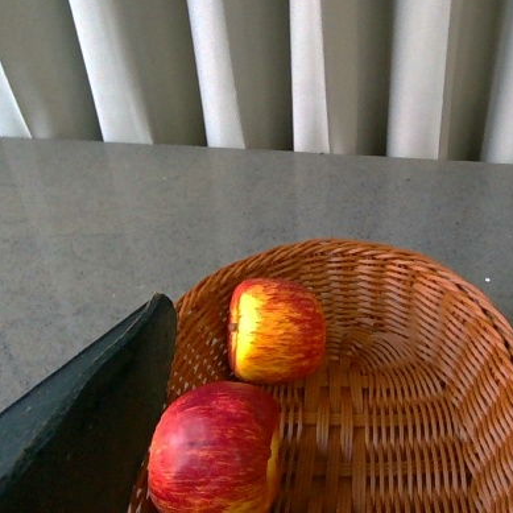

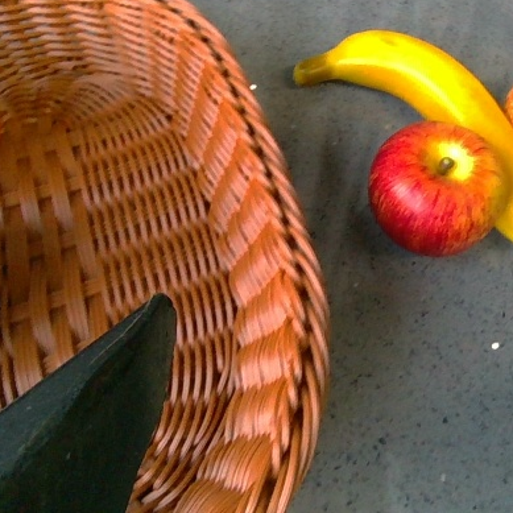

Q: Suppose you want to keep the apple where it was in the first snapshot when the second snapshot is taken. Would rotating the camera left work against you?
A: Yes.
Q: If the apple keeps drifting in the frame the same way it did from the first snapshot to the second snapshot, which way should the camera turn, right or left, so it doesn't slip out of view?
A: Right.
